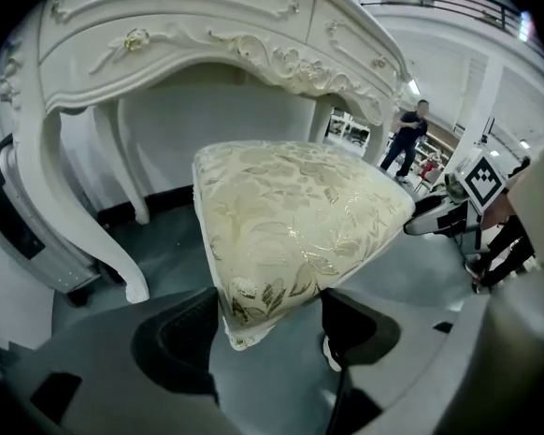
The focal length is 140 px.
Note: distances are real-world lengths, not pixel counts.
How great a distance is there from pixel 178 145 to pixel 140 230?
0.428 meters

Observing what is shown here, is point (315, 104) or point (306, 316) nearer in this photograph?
point (306, 316)

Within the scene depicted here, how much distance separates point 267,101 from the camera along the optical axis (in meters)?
0.541

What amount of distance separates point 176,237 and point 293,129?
2.660 ft

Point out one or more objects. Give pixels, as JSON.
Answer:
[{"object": "carved white table", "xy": [204, 38]}, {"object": "person", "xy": [405, 137]}, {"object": "stool", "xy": [289, 217]}]

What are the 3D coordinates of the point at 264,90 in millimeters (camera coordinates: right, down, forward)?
(-30, -556, 495)

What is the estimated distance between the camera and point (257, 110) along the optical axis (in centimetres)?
55.4

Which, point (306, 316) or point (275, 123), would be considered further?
point (275, 123)

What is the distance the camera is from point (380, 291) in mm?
484

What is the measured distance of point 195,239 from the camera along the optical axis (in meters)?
0.557

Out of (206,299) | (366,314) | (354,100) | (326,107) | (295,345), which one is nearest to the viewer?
(366,314)

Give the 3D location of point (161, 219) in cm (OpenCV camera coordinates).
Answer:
(-54.2, 0.7, 58.8)

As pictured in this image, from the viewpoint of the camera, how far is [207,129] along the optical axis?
510 millimetres

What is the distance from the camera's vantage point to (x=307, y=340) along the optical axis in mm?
348

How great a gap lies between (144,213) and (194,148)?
0.374 meters

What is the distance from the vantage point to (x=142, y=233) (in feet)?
1.684

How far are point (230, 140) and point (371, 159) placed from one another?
0.620 metres

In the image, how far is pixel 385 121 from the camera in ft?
1.205
